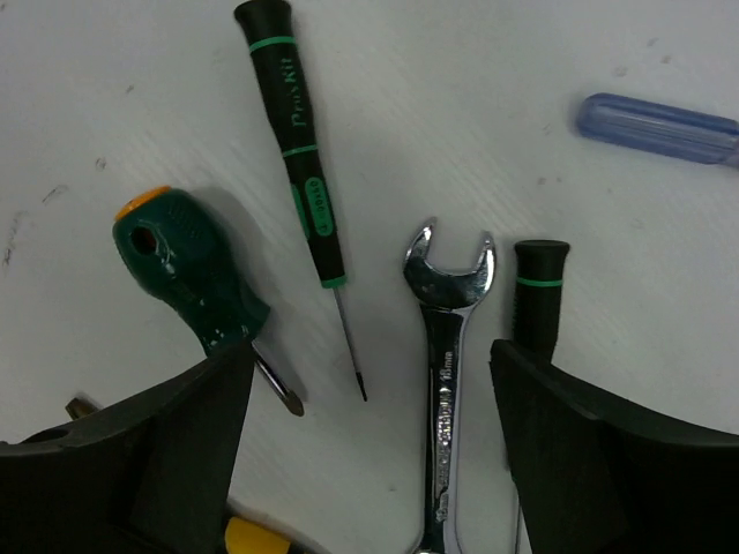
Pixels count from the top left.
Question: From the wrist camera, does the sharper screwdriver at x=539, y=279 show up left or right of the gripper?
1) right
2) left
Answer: 1

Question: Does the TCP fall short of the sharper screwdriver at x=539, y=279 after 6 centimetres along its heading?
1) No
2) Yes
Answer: 1

